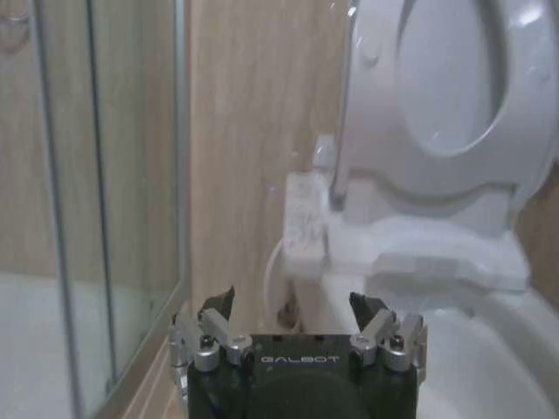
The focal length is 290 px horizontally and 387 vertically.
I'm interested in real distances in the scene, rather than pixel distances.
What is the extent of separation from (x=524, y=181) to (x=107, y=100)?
2.682 feet

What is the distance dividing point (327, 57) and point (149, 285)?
2.369 ft

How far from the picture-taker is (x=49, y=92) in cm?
47.0

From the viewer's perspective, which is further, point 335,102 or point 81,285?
point 335,102

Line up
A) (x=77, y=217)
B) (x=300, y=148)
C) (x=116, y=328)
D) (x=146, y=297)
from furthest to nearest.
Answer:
(x=300, y=148) → (x=146, y=297) → (x=116, y=328) → (x=77, y=217)

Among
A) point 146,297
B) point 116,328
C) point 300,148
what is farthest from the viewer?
point 300,148

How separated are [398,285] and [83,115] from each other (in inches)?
25.20

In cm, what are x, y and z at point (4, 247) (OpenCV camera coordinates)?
(-93.2, 9.0, 94.4)

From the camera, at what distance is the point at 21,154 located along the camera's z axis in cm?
92.1

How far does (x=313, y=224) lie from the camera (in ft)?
1.627

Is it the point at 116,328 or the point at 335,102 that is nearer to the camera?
the point at 116,328

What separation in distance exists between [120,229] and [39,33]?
0.988ft

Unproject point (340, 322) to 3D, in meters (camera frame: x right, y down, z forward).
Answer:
(0.092, 0.131, 0.447)

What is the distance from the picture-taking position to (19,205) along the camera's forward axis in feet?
3.103

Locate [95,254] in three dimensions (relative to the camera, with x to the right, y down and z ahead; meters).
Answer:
(-0.360, 0.061, 0.542)

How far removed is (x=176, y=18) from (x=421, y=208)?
0.775 metres

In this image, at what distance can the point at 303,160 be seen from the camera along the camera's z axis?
90.0 cm

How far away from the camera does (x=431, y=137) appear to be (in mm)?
557

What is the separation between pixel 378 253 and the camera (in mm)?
547

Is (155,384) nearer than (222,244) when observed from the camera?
Yes

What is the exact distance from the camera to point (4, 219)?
0.948 metres

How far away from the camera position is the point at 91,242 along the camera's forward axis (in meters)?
0.529

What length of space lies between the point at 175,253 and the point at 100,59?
1.651 feet
